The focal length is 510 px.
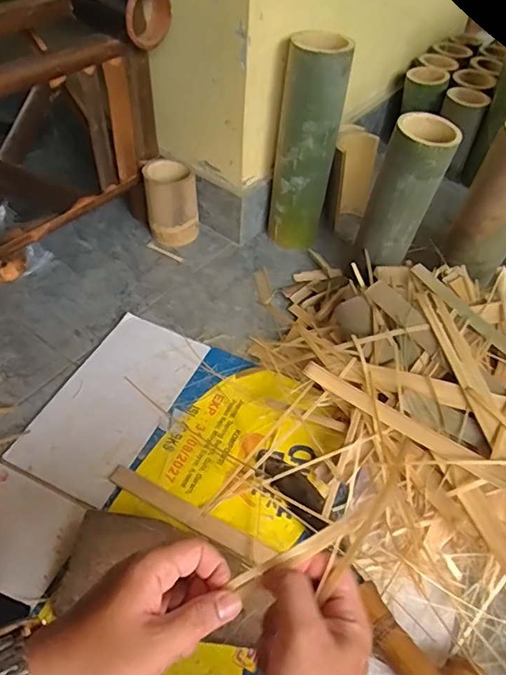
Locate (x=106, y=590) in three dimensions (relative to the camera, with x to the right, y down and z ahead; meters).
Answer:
(-0.094, 0.162, 0.329)

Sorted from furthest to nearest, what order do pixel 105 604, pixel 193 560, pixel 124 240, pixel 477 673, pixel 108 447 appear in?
pixel 124 240 > pixel 108 447 > pixel 477 673 > pixel 193 560 > pixel 105 604

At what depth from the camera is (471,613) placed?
530 millimetres

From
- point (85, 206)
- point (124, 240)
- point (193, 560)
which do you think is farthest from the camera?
point (124, 240)

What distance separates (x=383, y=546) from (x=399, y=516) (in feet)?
0.12

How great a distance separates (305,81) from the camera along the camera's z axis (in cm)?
72.2

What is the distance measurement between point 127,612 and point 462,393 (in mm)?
459

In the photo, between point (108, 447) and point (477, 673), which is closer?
point (477, 673)

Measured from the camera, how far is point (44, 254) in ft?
2.82

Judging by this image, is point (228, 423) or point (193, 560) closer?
point (193, 560)

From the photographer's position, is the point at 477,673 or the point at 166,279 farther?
the point at 166,279

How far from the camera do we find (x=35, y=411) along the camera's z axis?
670mm

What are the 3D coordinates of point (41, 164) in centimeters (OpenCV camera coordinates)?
(-45.3, -37.2, 110.3)

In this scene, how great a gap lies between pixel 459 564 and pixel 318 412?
233mm

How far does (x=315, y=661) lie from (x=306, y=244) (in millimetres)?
733

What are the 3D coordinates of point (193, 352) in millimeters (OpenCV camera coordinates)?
(-87, 22, 747)

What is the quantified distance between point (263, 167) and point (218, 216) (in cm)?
11.5

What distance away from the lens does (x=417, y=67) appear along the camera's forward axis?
1103 mm

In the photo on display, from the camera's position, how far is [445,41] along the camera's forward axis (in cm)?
121.8

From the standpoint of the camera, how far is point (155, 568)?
33.7 cm

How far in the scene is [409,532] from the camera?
0.57 m

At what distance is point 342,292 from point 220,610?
0.55m

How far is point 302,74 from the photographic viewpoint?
722 mm
